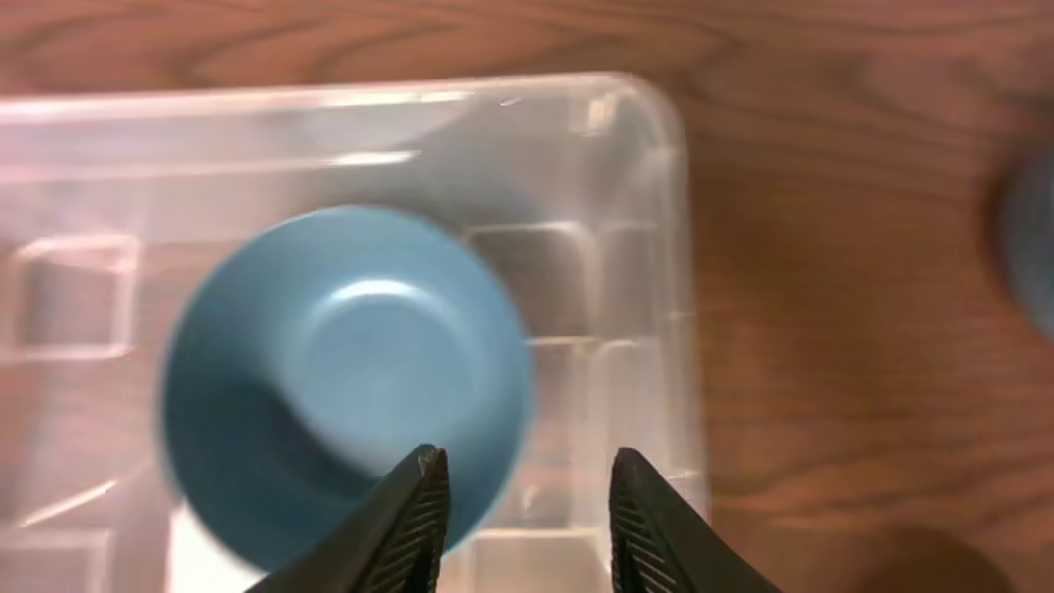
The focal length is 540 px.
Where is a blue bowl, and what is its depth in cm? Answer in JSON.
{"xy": [349, 356], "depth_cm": 30.6}
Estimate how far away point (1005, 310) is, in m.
0.298
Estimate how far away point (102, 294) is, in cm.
32.1
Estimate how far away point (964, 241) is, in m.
0.306
